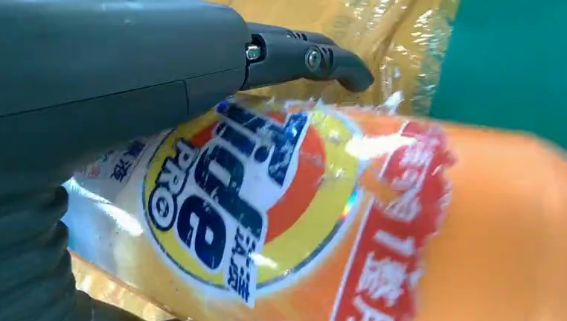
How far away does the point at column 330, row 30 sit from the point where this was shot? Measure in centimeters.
approx. 19.4 centimeters

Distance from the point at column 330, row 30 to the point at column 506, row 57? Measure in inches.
approx. 3.7 inches

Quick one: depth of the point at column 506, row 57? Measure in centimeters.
approx. 14.7 centimeters

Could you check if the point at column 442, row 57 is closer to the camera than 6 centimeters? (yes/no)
no

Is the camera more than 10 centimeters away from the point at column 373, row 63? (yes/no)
yes

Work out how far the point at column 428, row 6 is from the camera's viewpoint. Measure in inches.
approx. 7.0 inches

